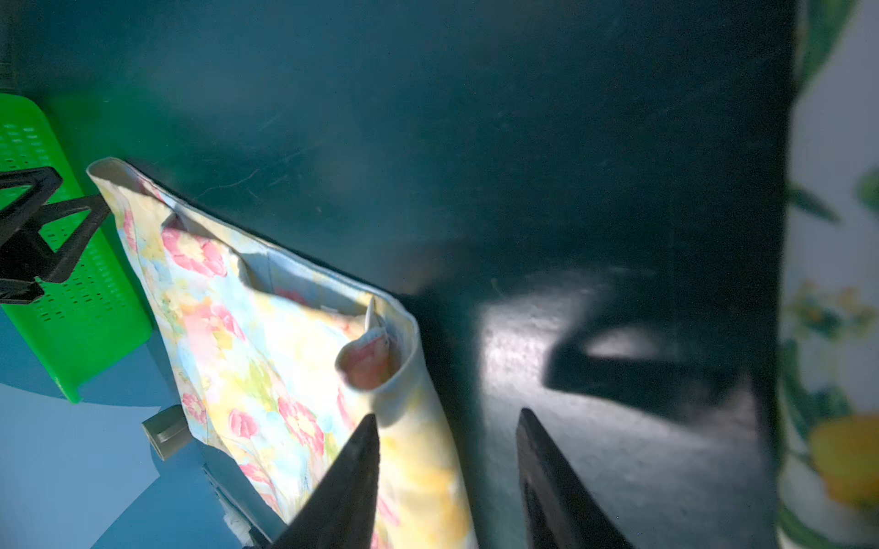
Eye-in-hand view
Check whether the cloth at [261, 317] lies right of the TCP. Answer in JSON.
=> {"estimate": false}
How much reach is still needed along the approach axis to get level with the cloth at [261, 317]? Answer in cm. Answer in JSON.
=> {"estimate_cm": 8}
